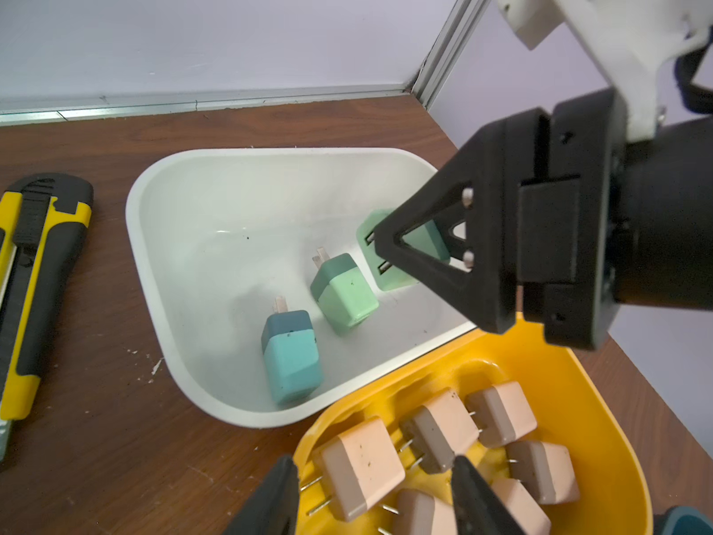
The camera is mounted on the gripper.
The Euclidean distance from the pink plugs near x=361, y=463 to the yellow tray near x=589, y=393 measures 19.0 centimetres.
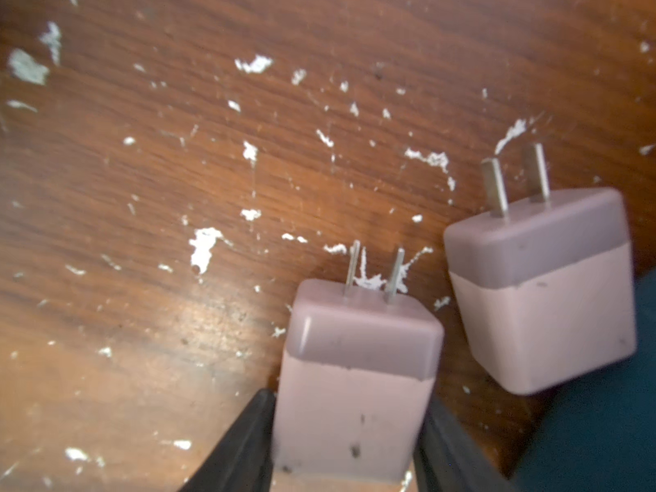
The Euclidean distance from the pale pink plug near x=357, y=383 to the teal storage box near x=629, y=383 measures 7.6 centimetres.
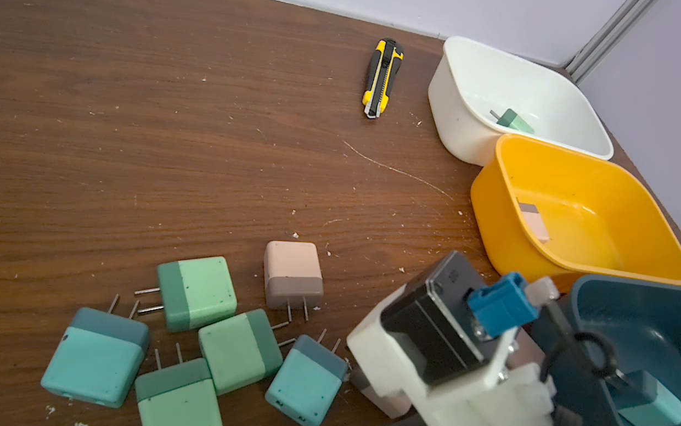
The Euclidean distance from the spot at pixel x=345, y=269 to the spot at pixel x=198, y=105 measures 20.9 centimetres.
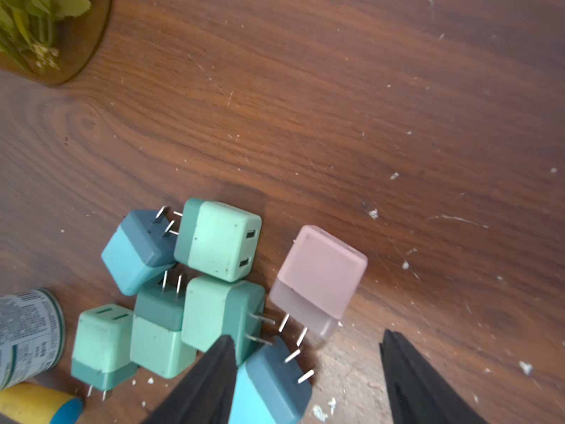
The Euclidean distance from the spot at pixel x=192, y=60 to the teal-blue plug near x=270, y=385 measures 23.6 centimetres.
